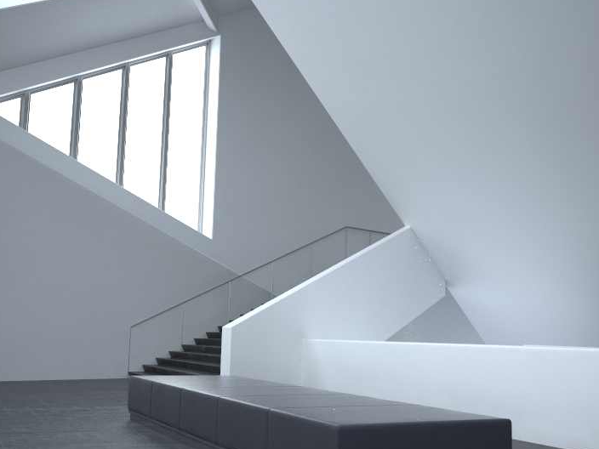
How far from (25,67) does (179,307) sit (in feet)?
22.8

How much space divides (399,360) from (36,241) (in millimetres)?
10007

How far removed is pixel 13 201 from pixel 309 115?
9.76 metres

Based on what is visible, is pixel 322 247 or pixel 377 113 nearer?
pixel 377 113

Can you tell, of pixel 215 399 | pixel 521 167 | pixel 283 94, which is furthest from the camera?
pixel 283 94

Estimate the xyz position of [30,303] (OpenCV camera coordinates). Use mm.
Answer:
(-6102, 1787, 17273)

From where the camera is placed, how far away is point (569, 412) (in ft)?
26.3

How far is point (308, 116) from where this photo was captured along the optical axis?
77.5 feet

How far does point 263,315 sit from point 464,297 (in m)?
6.97

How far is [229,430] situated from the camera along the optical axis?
668 centimetres

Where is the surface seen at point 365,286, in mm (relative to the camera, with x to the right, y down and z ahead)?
(1390, 1299, 15831)

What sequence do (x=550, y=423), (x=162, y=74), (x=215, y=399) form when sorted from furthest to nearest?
(x=162, y=74)
(x=550, y=423)
(x=215, y=399)

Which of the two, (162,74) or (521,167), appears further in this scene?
(162,74)

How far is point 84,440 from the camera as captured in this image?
794cm

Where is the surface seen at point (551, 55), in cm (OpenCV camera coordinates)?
(301, -201, 894)

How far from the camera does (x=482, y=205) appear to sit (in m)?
13.6

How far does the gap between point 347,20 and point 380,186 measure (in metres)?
5.43

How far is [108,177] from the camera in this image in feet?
64.1

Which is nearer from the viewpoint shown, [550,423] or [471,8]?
[550,423]

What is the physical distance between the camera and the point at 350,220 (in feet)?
80.2

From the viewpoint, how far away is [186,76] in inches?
844

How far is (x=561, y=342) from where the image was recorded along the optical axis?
16041 mm

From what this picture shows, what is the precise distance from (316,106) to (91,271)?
363 inches
